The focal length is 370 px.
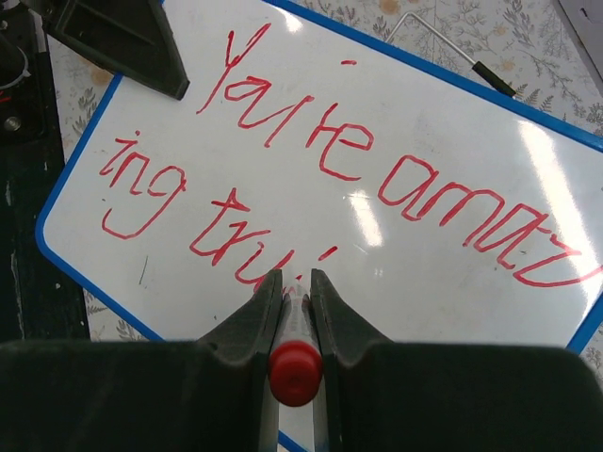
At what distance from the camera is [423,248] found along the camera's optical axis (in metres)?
0.189

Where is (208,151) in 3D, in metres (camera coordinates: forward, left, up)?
(0.216, 0.054, 0.046)

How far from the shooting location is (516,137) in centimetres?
18.1

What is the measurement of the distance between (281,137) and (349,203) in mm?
53

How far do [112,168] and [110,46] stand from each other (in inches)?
2.86

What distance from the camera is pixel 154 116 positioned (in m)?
0.224

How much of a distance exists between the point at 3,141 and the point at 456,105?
20.31 inches

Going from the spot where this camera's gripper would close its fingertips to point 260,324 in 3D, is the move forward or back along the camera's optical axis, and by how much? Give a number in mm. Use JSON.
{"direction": "back", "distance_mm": 57}

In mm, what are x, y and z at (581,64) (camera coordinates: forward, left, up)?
(511, -390, 231)

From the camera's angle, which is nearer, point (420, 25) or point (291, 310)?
point (291, 310)

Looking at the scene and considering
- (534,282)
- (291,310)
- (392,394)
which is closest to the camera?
(392,394)

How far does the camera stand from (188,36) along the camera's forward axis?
22.4cm

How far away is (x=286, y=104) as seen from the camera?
0.208m

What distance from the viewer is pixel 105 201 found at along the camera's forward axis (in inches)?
8.94

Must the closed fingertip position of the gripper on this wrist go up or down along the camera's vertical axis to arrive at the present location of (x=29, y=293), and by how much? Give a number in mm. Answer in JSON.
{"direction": "down", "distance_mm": 51}

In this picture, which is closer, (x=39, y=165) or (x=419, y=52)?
(x=39, y=165)

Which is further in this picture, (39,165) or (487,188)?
(39,165)

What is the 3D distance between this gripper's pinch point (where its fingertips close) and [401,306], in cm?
6.9

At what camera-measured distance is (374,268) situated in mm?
194

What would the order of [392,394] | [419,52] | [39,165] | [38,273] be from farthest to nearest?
[419,52] → [39,165] → [38,273] → [392,394]

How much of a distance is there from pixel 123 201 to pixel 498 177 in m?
0.210

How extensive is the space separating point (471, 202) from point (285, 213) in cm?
9.6

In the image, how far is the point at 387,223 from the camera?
0.193m

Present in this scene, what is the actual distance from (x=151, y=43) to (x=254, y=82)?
2.66 inches

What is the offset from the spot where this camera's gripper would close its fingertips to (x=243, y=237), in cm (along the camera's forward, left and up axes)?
(6.0, 3.1, 1.5)

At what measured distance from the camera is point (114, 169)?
228 millimetres

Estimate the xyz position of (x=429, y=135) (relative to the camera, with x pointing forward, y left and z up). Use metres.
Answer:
(0.191, -0.066, 0.049)
